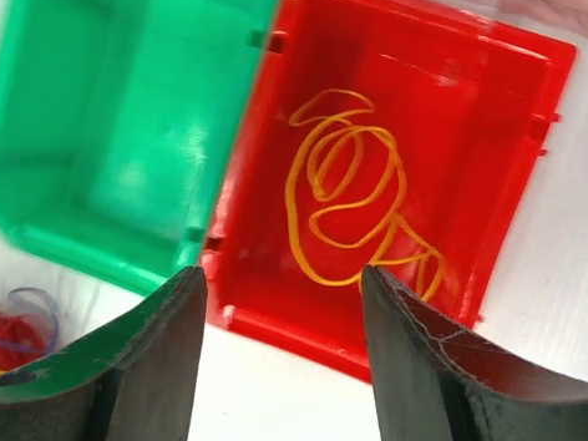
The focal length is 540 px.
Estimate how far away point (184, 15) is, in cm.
30.6
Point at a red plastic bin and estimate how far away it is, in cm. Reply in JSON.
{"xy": [426, 85], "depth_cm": 28.6}
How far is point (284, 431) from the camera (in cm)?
32.5
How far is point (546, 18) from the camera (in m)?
0.268
